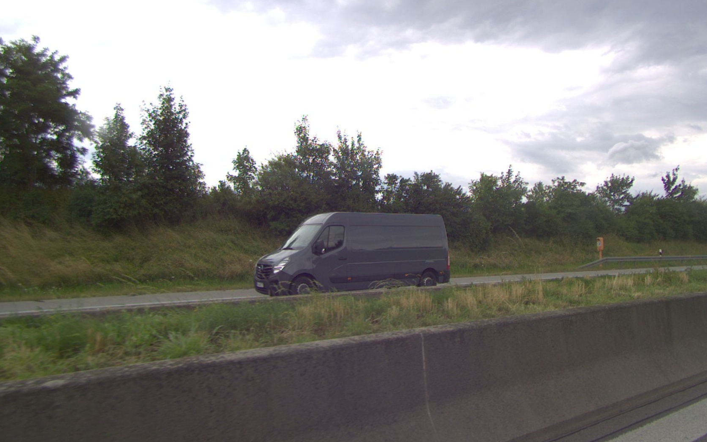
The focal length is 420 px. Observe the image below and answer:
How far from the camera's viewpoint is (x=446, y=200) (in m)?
29.4

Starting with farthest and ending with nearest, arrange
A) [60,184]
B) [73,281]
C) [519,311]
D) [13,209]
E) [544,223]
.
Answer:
1. [544,223]
2. [60,184]
3. [13,209]
4. [73,281]
5. [519,311]

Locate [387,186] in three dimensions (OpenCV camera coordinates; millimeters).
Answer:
(2277, -2268, 28454)

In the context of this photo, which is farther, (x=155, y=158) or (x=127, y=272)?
(x=155, y=158)

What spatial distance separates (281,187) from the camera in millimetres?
22700

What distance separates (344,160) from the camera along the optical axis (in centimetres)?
2740

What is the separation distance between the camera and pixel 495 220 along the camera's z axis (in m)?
32.4

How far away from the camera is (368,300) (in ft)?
13.0

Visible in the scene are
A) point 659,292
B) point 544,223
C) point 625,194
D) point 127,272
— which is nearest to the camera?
point 659,292

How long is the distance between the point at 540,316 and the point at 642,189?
57077 millimetres

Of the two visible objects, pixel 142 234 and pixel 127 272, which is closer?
pixel 127 272

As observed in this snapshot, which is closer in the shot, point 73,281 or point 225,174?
point 73,281

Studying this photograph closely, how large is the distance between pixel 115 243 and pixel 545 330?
18.5 meters

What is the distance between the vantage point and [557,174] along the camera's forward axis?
129ft

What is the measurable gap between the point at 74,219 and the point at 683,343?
21.1m

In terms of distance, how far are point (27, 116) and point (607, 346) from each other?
22.1 m

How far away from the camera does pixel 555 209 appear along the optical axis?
38956 millimetres

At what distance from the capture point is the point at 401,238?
12.6 metres

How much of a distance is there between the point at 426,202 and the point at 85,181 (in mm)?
21015

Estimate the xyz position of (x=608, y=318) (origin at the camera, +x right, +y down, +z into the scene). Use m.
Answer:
(2.48, 0.91, 4.11)

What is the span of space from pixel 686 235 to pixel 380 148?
44.6 meters

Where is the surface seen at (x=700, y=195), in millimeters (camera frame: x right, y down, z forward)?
(46506, -3316, 57795)

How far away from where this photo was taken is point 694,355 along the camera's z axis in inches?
186
